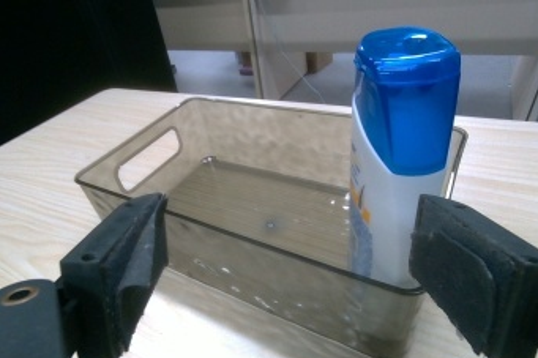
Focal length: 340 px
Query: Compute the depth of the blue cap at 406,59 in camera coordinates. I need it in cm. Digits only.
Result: 11.5
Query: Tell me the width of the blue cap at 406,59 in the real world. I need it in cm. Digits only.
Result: 3.4
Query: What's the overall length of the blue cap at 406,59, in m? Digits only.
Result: 0.058
